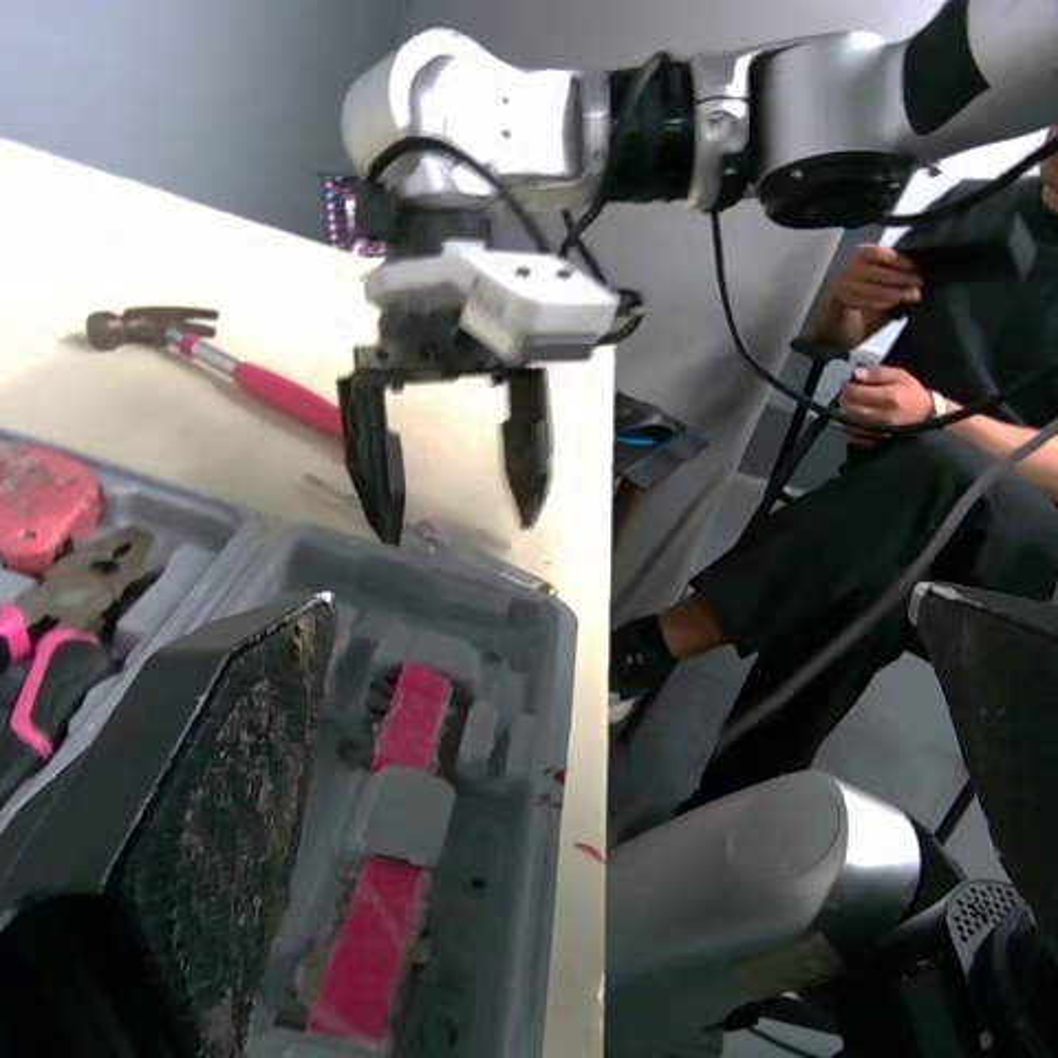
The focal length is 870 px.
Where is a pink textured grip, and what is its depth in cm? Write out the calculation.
Pixel: (366, 964)
Opposite edges: (336, 939), (409, 963)
Size in the image = sqrt((409 - 336)**2 + (963 - 939)**2) = 77 px
True size ~ 1.8 cm
Distance from the camera = focal length * true size / size in the image = 870 * 1.8 / 77 = 20.3 cm
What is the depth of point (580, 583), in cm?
38.9
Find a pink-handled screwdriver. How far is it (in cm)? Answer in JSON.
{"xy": [173, 329], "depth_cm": 46.5}
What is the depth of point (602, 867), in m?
0.258
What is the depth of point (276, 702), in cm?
8.4
